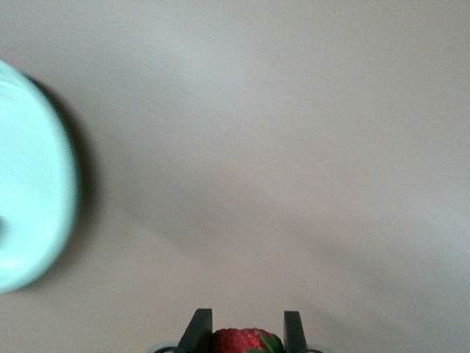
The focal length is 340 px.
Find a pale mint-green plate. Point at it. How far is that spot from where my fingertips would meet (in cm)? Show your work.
Where the fingertips would meet: pixel (247, 342), depth ≈ 16.4 cm
Pale mint-green plate: pixel (31, 171), depth ≈ 28.7 cm
Forward = object depth − fingertip depth = 28.7 − 16.4 = 12.3 cm
Right of the fingertips ≈ -19.2 cm
Down from the fingertips ≈ -9.9 cm
Straight-line distance = √(forward² + right² + down²) = √(12.3² + (-19.2)² + (-9.9)²) = 24.9 cm
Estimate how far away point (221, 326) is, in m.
0.28
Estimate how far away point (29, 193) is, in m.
0.29
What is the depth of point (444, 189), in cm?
24.4
